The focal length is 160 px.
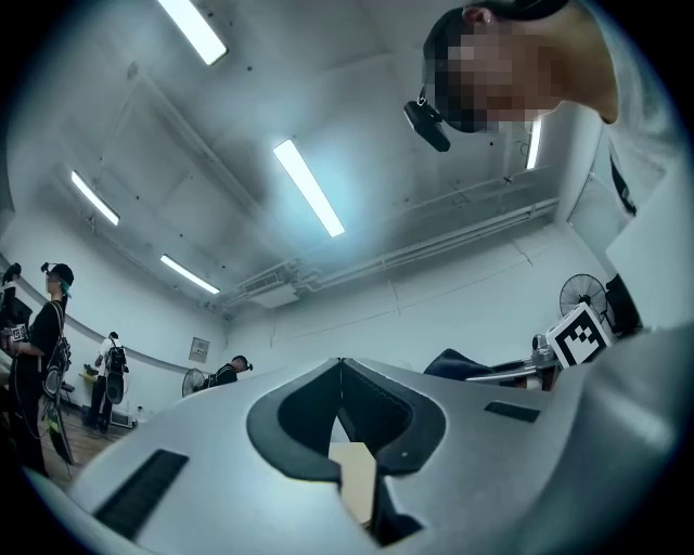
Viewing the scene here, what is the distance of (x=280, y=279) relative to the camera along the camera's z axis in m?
2.80

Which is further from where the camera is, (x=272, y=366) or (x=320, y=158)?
(x=272, y=366)

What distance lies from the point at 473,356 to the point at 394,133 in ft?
10.85

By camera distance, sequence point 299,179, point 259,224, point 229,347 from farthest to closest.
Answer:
point 229,347 → point 259,224 → point 299,179

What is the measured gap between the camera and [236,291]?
11.130 feet

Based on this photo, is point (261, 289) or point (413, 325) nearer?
point (413, 325)

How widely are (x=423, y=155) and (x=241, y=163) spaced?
2723mm

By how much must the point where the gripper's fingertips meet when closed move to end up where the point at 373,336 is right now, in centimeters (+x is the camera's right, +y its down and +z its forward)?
(43.1, 89.0, 237.1)

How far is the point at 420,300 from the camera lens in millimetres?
2465

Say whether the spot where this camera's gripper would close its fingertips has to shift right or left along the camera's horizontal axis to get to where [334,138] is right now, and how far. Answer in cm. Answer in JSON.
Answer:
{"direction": "left", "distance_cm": 16.2}

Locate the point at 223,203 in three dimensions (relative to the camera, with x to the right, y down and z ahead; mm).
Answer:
(-1711, -1042, 1867)

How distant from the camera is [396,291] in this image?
2723 millimetres

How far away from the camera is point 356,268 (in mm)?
2543

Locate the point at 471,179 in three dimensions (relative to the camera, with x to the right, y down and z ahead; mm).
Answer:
(2483, -1945, 2480)

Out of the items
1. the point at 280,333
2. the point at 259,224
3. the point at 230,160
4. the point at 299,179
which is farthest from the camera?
the point at 280,333

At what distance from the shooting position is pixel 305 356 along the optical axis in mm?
2757

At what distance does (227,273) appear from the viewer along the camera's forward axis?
3138mm

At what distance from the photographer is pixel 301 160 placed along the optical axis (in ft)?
4.21

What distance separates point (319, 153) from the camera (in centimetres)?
197.3

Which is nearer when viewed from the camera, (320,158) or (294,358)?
(320,158)

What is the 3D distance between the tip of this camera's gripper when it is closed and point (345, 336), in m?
2.73

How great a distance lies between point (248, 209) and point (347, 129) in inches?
73.21

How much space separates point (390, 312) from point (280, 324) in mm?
2355

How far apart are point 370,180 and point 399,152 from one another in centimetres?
64.1

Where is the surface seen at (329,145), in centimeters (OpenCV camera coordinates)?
(-23.3, -183.6, 191.0)

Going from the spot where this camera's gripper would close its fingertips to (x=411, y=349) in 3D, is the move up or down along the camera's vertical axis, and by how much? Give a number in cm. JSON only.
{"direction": "down", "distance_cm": 99.5}

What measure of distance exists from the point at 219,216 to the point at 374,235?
9.047 ft
